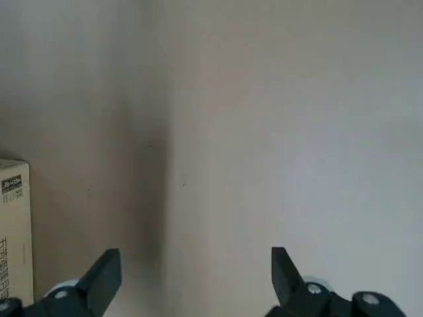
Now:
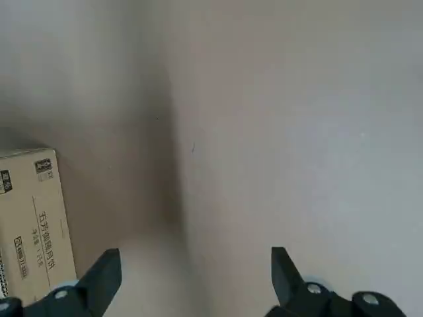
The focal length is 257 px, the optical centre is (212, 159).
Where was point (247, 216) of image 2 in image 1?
[231, 260]
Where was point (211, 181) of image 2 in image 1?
[198, 220]
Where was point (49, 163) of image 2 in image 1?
[19, 180]
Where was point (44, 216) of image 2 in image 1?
[4, 242]
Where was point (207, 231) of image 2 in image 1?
[186, 270]
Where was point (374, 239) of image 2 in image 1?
hidden
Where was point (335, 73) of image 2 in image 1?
[345, 127]
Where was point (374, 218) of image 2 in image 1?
[359, 277]
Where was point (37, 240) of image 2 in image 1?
out of view
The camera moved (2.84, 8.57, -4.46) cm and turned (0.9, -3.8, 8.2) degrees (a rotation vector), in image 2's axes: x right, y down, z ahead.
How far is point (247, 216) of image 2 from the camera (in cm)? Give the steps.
Match in image 1: (231, 260)
Lens distortion: small
Corrected for the turn = (231, 260) rotated by (-0.9, 3.8, -8.2) degrees = (263, 261)
Parallax in y = 261 - 216 = 45 px
Pixels from centre = 261 - 159 = 102 px
Depth = (focal length * move down - pixels from centre * move ahead) / parallax = (257 * 8.57 - 102 * (-4.46)) / 45 = (2202.49 - (-454.92)) / 45 = 2657.41 / 45 = 59.1 cm
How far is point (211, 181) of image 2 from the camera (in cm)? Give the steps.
Match in image 1: (198, 220)
Lens distortion: small
Corrected for the turn = (198, 220) rotated by (-0.9, 3.8, -8.2) degrees = (224, 224)
Parallax in y = 224 - 181 = 43 px
Pixels from centre = 224 - 159 = 65 px
Depth = (focal length * move down - pixels from centre * move ahead) / parallax = (257 * 8.57 - 65 * (-4.46)) / 43 = (2202.49 - (-289.9)) / 43 = 2492.39 / 43 = 58.0 cm
